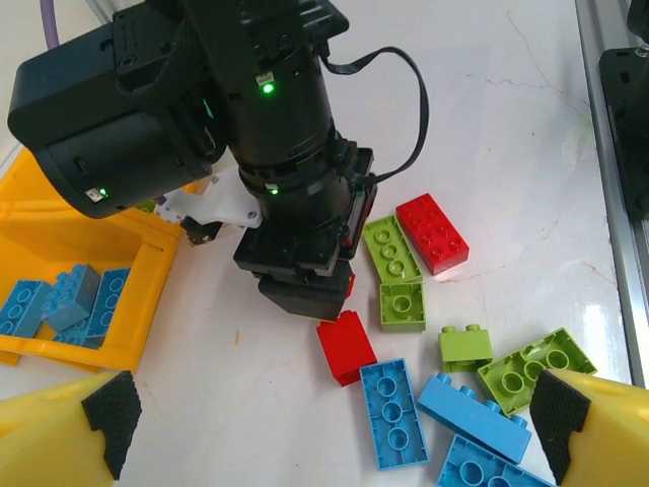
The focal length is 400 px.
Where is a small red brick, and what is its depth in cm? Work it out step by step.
Position in the image: (345, 348)
Endpoints: (325, 356), (368, 339)
Apparent size = sqrt((368 - 325)^2 + (356 - 339)^2) = 46 px
Physical size ≈ 3.2 cm
Distance = focal length * physical size / apparent size = 400 * 3.2 / 46 = 27.8 cm
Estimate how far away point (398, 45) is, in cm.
48.5
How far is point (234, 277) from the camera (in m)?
0.361
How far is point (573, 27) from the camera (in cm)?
43.5
